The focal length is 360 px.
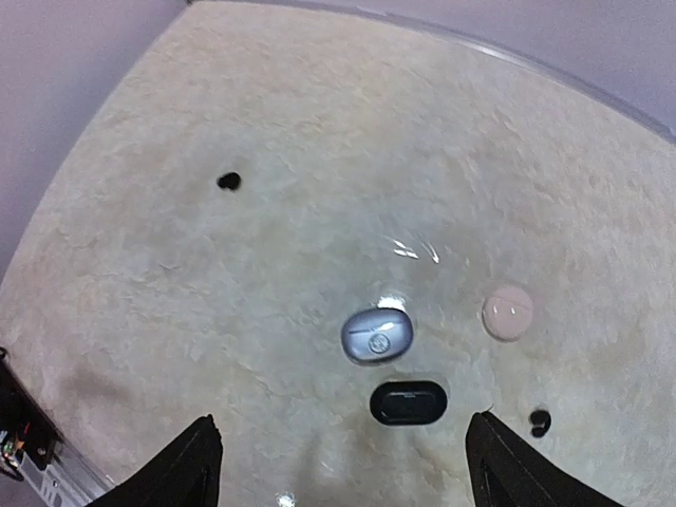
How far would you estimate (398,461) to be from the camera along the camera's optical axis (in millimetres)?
286

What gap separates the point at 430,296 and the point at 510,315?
7.8 cm

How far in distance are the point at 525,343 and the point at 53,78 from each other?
2.444 feet

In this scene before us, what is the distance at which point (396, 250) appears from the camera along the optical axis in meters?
0.347

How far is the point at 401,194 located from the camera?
0.364 meters

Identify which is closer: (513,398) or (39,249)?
(513,398)

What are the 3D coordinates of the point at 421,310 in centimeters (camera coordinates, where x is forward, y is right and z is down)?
(32.7, 7.7, 5.4)

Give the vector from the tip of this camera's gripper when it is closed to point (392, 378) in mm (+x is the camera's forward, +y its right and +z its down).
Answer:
(218, 47, 62)

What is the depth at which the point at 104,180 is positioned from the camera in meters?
0.425

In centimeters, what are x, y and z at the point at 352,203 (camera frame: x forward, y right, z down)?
(36.7, 1.3, -5.0)

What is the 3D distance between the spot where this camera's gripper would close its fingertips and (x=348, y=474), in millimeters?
246

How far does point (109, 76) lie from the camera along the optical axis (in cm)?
50.7

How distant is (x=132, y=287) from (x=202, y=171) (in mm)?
160

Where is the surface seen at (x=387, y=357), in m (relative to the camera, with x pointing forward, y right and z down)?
(0.297, 0.041, 0.090)

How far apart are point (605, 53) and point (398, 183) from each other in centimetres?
35.3

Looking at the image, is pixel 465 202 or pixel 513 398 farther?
pixel 465 202

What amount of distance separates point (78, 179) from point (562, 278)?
64.3 centimetres

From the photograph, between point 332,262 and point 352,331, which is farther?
point 332,262

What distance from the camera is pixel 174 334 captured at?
34.6 cm

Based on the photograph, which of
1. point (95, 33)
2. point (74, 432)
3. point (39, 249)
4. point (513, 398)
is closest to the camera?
point (513, 398)

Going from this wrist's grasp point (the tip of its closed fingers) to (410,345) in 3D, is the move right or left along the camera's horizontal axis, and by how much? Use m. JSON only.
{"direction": "right", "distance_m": 0.061}

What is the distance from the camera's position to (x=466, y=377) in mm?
303

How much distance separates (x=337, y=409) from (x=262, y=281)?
5.65 inches

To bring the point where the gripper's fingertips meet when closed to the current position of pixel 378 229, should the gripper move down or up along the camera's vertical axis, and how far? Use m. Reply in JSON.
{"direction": "up", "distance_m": 0.075}

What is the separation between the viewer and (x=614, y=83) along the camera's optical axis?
368mm

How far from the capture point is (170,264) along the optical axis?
14.61 inches

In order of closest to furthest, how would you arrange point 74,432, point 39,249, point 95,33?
point 74,432
point 39,249
point 95,33
